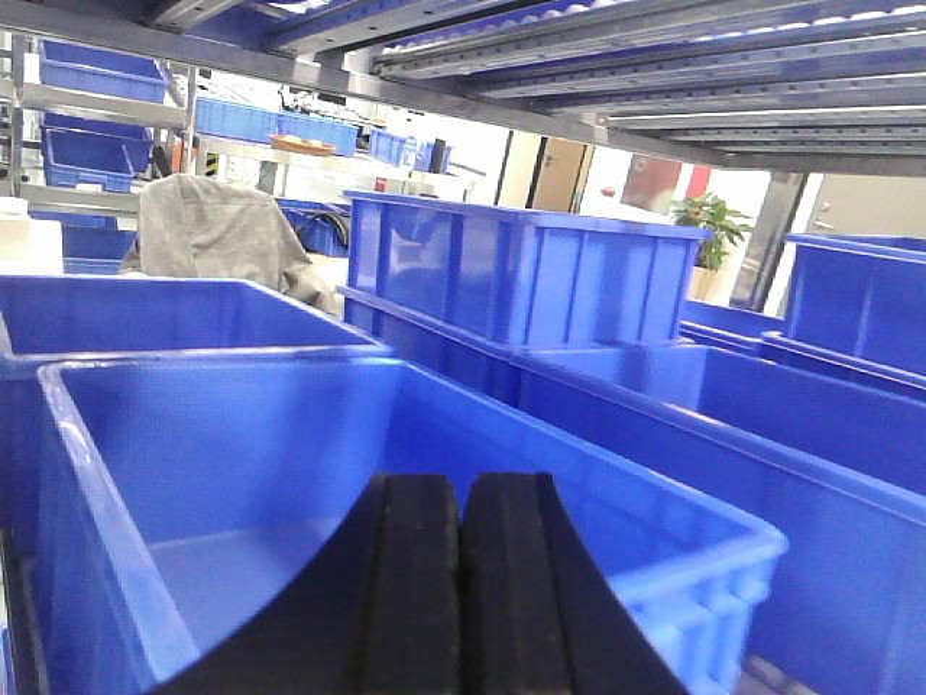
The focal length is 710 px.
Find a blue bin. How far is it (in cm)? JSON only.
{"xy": [536, 278], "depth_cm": 83.3}
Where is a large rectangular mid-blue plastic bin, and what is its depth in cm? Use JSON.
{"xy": [55, 319], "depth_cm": 93.4}
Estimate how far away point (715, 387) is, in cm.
99.1
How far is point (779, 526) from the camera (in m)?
0.542
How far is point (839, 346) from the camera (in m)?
1.013
